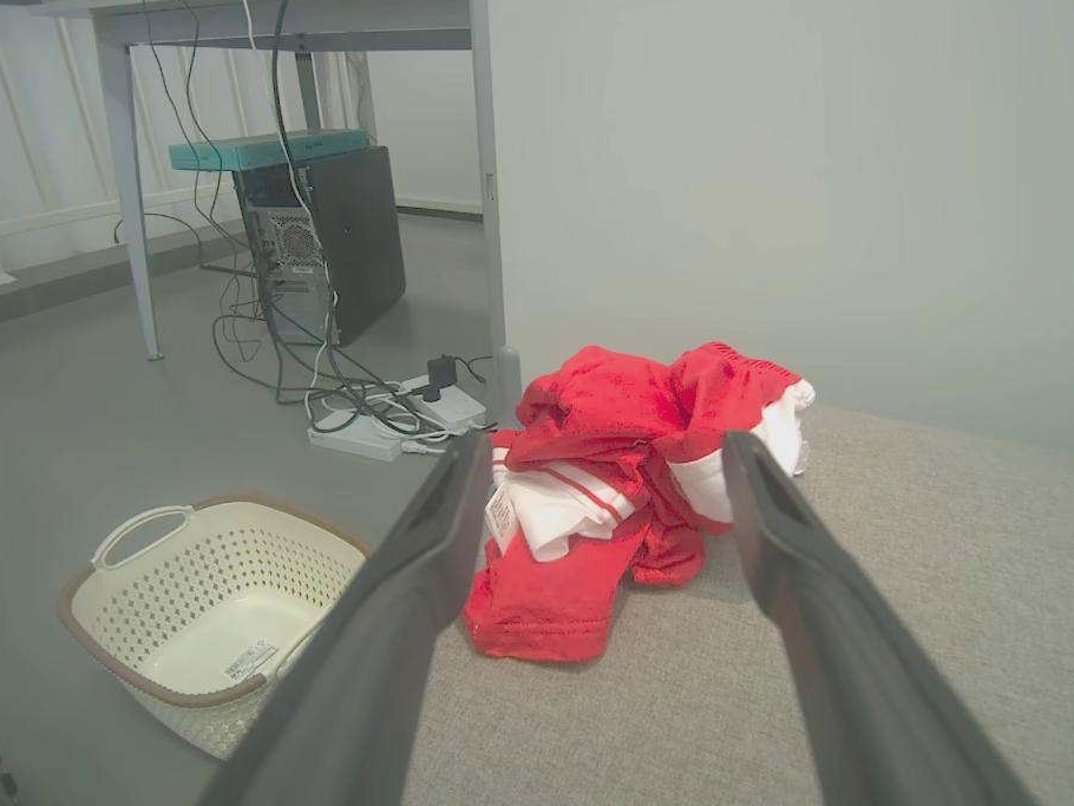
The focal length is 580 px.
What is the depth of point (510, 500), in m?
0.316
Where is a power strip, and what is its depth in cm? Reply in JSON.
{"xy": [456, 408], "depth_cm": 125.0}
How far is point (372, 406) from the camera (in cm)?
129.0
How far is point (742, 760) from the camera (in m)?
0.239
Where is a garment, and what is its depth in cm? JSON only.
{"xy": [608, 467], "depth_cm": 31.2}
